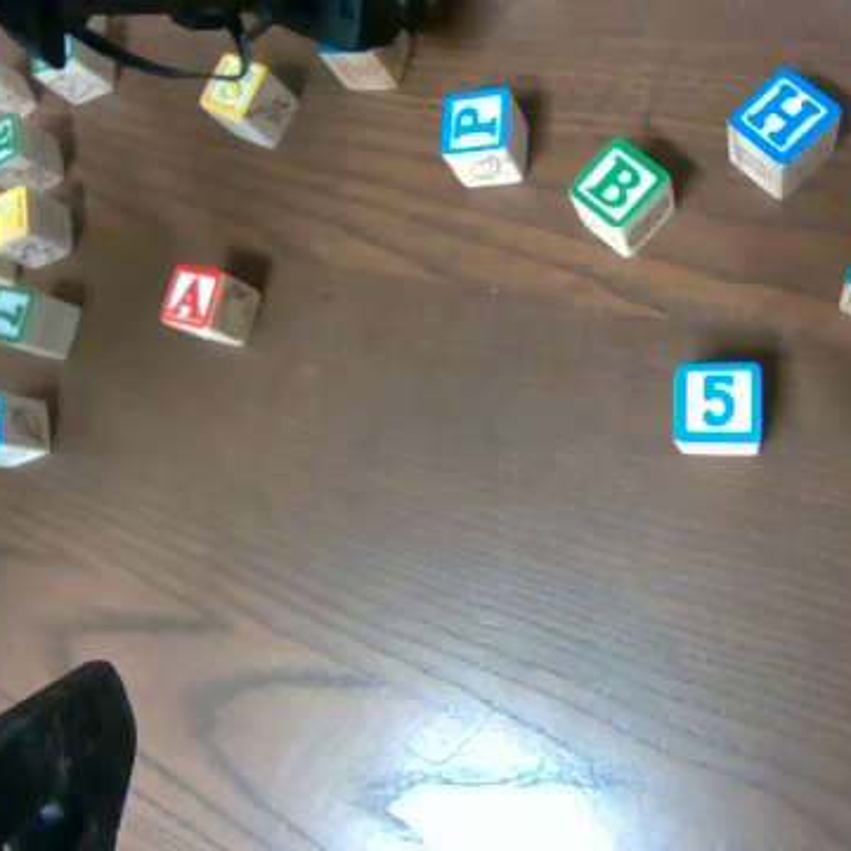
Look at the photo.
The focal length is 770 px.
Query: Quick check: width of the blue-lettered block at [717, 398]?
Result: around 3.0cm
